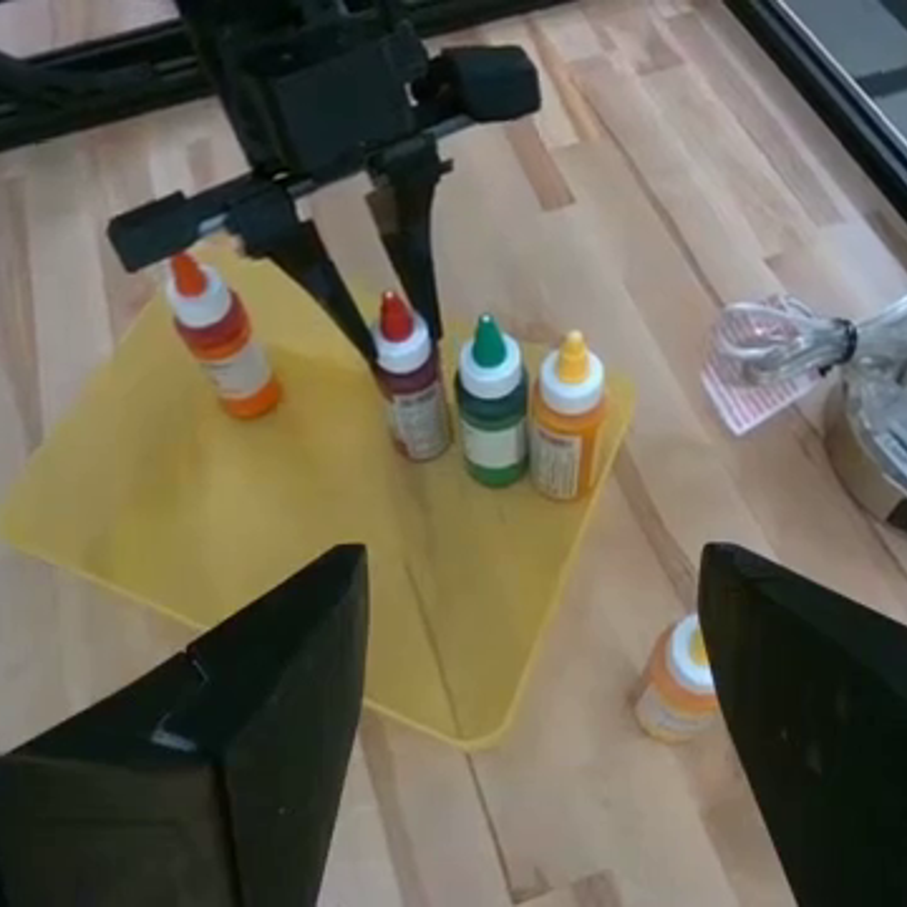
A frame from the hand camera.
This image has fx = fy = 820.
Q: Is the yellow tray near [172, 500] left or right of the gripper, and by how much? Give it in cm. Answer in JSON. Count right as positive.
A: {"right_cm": -17.3}
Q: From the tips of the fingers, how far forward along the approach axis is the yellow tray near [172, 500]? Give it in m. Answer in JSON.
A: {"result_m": 0.308}
